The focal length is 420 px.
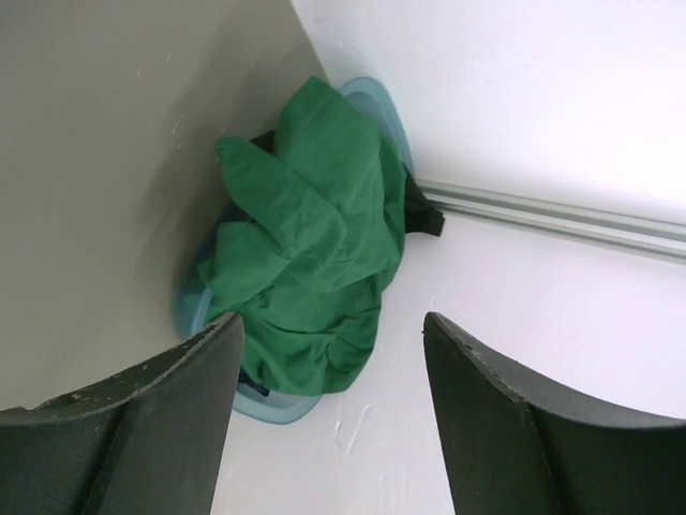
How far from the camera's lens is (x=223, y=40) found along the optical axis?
0.364 m

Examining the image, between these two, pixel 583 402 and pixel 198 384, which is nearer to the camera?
pixel 583 402

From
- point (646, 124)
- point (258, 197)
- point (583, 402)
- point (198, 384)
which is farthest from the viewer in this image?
point (646, 124)

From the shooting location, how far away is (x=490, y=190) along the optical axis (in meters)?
0.545

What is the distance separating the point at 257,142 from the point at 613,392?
1.379 ft

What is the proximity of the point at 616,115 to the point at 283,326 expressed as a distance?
363mm

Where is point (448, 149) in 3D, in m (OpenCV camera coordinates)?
(0.129, -0.136, 0.512)

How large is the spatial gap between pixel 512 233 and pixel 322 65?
1.021 feet

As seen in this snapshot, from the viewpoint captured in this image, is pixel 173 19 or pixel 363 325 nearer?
pixel 173 19

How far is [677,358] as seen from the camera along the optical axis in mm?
413

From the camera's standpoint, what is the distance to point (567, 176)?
0.460 m

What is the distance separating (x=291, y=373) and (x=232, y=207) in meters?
0.180

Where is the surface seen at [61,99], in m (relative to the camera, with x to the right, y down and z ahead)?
(-0.186, -0.107, 0.275)

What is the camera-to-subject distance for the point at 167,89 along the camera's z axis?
33.4 cm

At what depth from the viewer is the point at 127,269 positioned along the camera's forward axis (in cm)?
34.5

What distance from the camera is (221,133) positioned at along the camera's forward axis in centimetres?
38.8

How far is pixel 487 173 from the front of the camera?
1.699 feet

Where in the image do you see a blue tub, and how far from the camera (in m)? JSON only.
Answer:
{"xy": [274, 408], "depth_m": 0.441}
